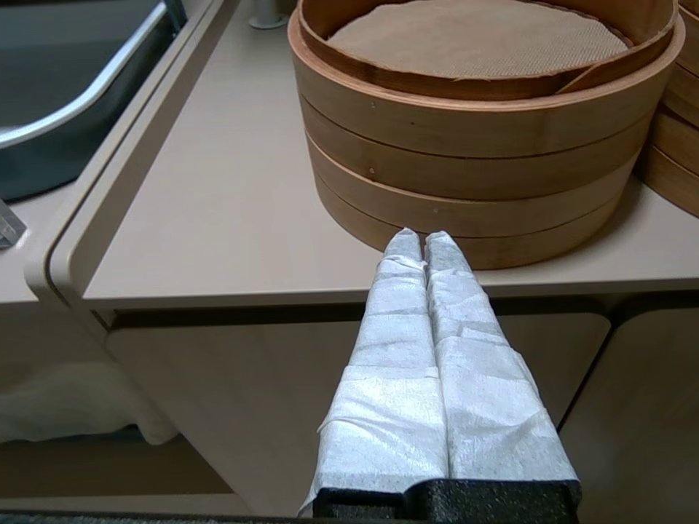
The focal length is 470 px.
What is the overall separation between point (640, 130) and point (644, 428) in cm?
35.7

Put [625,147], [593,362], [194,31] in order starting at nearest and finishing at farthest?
[625,147], [593,362], [194,31]

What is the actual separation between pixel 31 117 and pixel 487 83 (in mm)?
523

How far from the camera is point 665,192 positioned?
1.142 ft

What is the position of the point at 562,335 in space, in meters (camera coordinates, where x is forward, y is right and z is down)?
(0.361, 0.168, 0.058)

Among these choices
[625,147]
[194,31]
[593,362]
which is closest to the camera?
[625,147]

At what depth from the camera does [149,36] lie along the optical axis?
0.535 meters

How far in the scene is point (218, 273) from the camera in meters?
0.353

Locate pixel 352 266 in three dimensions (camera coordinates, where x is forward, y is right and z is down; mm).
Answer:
(343, 3, 3)

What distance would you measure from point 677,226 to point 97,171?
1.500 feet

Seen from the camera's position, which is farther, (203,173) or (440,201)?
(203,173)

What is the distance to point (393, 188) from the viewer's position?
304mm

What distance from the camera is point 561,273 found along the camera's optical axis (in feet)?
1.062

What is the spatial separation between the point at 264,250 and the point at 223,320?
6.5 cm

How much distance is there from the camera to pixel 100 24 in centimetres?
65.4

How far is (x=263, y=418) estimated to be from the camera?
0.496 meters

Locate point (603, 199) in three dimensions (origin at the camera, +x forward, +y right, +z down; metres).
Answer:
(0.314, 0.176, -0.043)

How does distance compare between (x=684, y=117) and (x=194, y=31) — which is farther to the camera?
(x=194, y=31)

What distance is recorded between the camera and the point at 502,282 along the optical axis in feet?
1.071

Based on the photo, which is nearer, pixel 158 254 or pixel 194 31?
pixel 158 254

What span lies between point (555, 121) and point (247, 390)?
1.149 ft

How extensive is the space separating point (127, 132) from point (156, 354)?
202 millimetres

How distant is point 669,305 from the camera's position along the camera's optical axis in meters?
0.332
